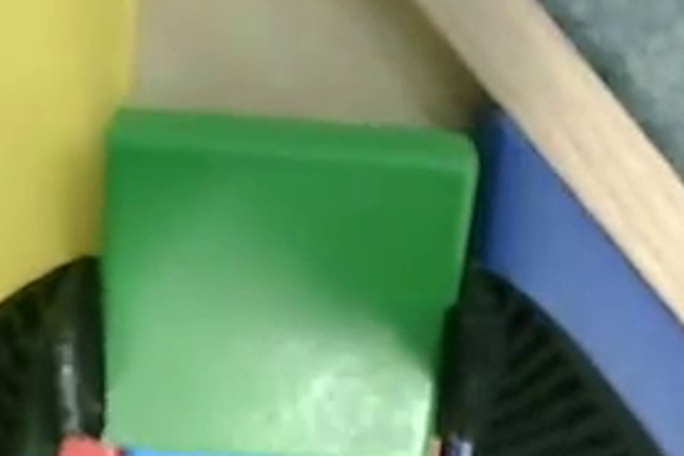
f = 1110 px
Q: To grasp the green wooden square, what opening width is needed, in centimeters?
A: ~3.6cm.
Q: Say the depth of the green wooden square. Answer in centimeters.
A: ~11.3cm.
